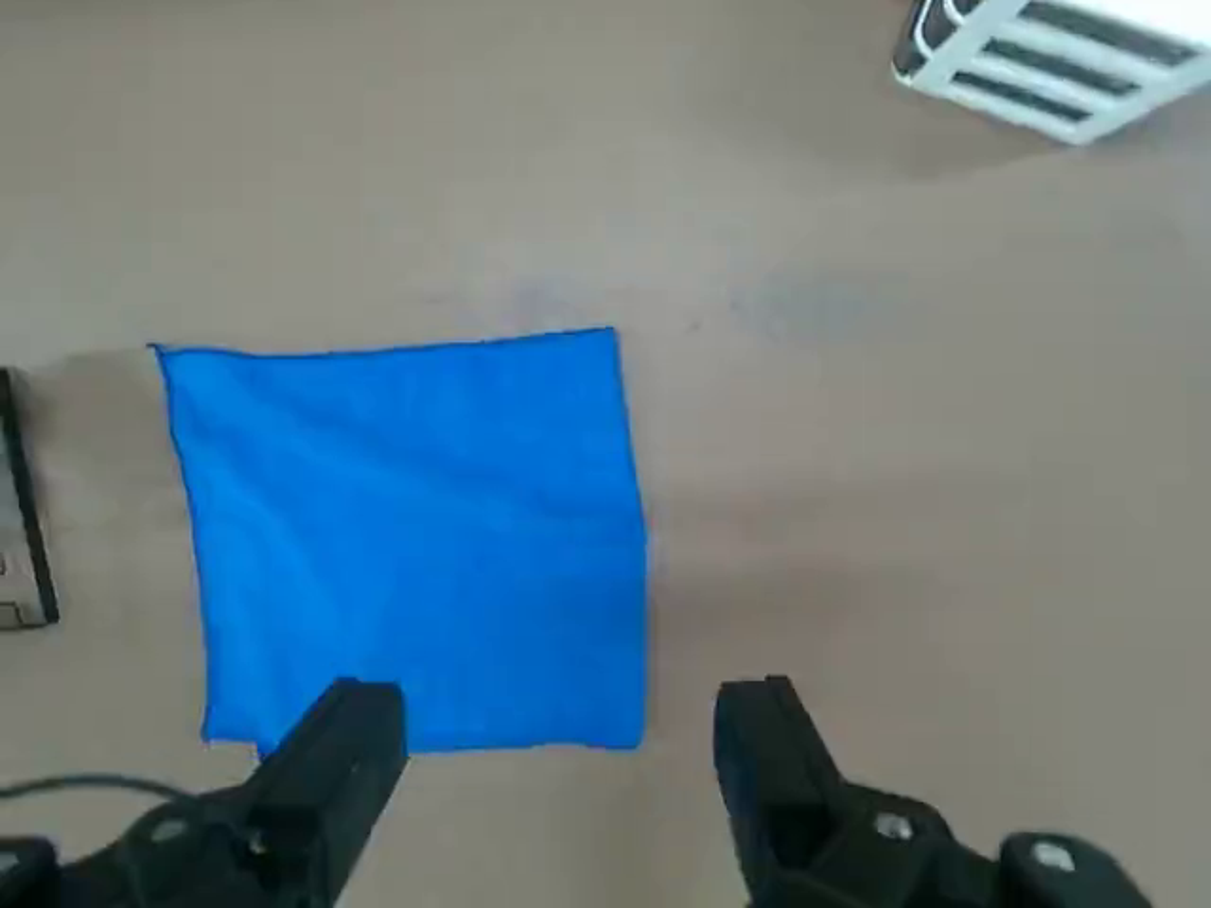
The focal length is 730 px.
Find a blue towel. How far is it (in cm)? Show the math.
Position in the image: (419, 519)
Edge pixels: (195, 556), (645, 536)
Apparent size = √((645 - 195)² + (556 - 536)²) = 450 px
Real size ≈ 38.7 cm
Depth = focal length × real size / apparent size = 730 × 38.7 / 450 = 62.8 cm
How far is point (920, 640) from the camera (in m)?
0.603
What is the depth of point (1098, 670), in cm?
59.7
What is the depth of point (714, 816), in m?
0.631
